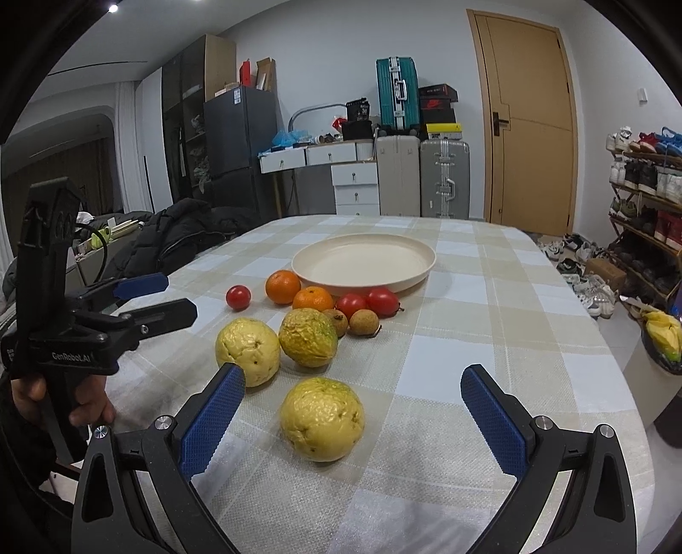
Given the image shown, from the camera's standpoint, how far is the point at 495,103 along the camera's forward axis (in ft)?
5.476

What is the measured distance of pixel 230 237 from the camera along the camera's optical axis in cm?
97.0

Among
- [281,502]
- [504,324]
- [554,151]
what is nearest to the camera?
[281,502]

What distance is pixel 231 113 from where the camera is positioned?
68.74 inches

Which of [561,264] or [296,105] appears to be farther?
[296,105]

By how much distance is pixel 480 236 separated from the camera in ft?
1.670

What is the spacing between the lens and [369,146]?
1793mm

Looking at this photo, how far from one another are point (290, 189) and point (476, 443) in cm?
270.3

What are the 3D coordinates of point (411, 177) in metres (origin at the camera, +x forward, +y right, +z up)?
(1.827, 0.448, 0.900)

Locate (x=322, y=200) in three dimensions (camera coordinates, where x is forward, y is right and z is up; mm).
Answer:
(2445, -303, 920)

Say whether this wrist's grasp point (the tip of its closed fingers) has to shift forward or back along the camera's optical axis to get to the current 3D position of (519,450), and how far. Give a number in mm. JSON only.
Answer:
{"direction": "back", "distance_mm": 74}

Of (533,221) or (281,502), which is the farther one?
(533,221)

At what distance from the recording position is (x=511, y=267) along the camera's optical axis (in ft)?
1.209

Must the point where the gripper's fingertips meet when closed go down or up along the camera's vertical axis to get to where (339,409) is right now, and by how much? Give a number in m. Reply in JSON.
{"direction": "down", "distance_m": 0.027}

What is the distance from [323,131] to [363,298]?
7.804ft

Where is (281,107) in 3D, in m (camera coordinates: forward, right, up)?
(2.058, -0.721, 1.882)

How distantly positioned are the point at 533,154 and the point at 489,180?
0.587 metres

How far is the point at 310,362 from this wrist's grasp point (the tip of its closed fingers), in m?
0.084

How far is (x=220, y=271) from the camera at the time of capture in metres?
0.444

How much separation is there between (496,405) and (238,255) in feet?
1.786

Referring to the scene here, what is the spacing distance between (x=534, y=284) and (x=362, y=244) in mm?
308

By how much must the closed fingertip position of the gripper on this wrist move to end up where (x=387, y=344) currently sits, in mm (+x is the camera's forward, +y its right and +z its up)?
(108, 31, -9)

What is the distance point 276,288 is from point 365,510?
0.822ft

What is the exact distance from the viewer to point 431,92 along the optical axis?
5.011 feet

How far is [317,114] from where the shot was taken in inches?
78.94

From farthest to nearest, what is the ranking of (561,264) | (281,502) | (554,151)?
(554,151) > (561,264) > (281,502)

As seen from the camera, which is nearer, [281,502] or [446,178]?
[281,502]
